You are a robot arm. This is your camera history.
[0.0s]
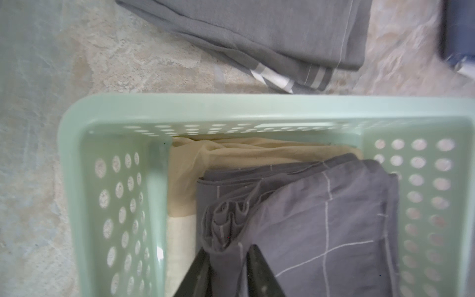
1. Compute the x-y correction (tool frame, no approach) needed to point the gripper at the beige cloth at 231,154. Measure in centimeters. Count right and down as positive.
(-0.1, -2.5)
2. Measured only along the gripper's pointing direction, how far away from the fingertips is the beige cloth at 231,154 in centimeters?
5.8
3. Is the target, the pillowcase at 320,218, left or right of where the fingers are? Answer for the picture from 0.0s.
right
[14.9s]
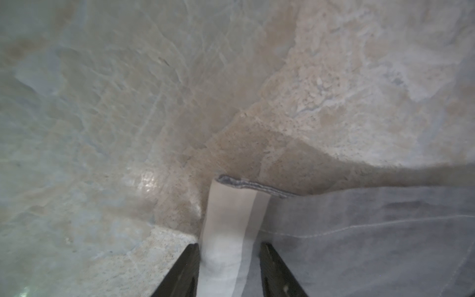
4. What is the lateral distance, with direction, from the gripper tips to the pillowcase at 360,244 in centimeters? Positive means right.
7.9
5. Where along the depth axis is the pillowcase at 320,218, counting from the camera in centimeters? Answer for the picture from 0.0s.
11.8
